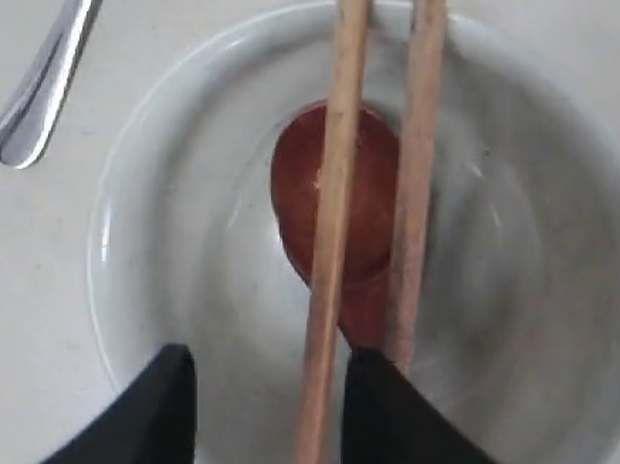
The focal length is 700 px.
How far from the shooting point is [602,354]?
0.510 feet

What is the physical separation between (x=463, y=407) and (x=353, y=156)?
8.2 centimetres

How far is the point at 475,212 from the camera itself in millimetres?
191

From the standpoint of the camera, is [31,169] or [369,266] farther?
[31,169]

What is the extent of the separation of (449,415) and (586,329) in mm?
47

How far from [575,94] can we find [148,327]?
11.4cm

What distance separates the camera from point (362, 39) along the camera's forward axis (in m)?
0.142

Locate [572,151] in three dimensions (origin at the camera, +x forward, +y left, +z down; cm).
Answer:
(14.8, -5.3, -1.6)

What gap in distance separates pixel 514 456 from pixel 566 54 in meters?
0.101

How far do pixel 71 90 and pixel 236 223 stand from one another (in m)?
0.074

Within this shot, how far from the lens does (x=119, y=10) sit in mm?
215

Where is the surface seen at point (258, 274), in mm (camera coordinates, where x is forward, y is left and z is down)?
(207, 15, 13)

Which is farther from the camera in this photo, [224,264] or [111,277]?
[224,264]

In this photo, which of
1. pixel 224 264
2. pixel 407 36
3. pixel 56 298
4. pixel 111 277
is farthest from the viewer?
pixel 56 298

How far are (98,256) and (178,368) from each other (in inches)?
2.93

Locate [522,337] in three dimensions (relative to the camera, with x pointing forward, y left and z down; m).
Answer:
(0.185, -0.054, 0.027)

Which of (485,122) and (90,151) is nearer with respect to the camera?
(485,122)

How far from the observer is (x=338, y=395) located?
0.207m

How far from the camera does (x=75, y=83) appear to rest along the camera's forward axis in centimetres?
22.2

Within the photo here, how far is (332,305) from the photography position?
0.493ft

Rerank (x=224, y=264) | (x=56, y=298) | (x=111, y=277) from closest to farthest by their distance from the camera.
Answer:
(x=111, y=277) → (x=224, y=264) → (x=56, y=298)

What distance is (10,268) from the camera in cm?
24.0

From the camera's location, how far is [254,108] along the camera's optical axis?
181 millimetres
